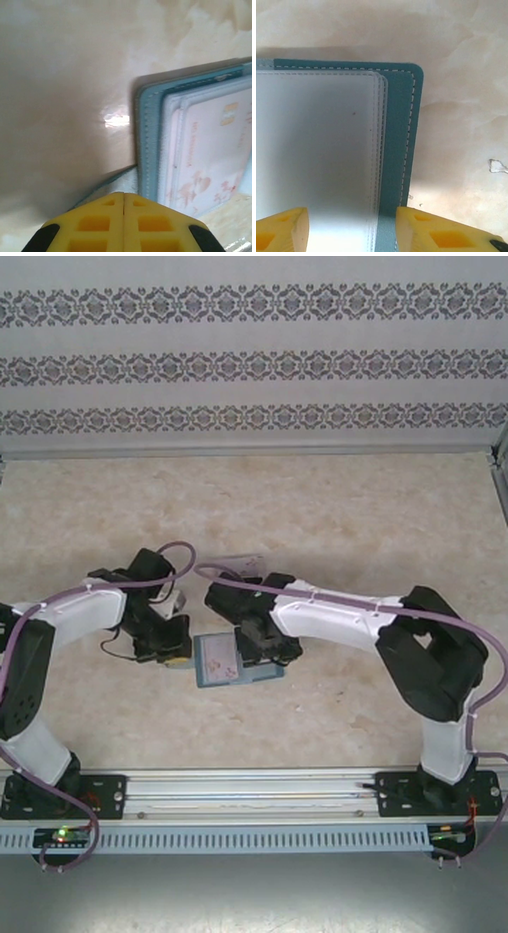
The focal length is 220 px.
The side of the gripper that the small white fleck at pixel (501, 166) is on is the right.
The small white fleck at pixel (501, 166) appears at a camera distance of 11.4 centimetres.
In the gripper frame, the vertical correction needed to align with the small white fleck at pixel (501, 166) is 0.8 centimetres up.
